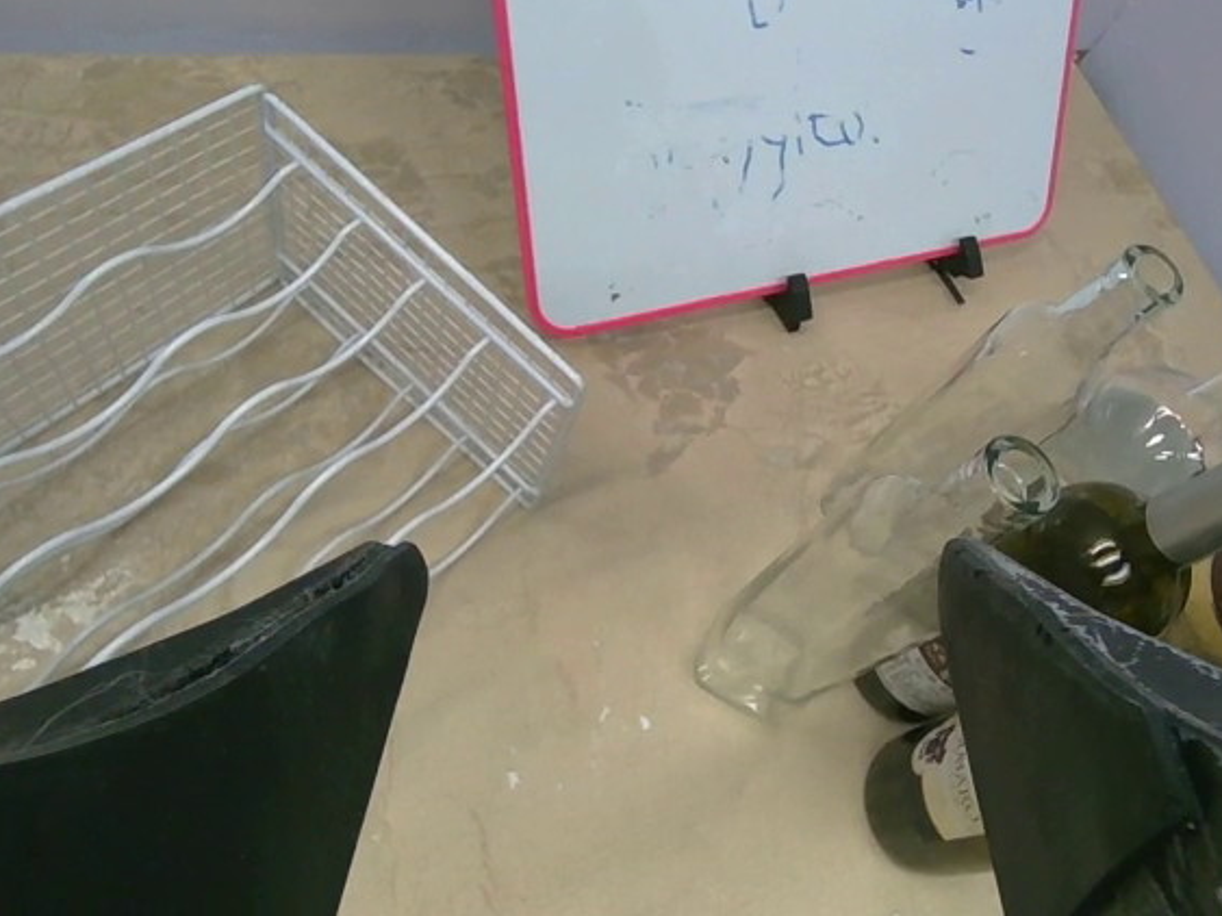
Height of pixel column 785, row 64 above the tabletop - 5.3 inches.
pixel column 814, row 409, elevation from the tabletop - 0.0 inches.
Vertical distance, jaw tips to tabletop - 13.8 inches.
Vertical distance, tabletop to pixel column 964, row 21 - 6.1 inches.
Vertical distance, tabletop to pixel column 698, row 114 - 4.5 inches.
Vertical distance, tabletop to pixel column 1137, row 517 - 8.5 inches.
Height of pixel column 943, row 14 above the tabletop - 6.2 inches.
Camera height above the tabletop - 19.2 inches.
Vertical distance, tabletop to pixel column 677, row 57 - 5.5 inches.
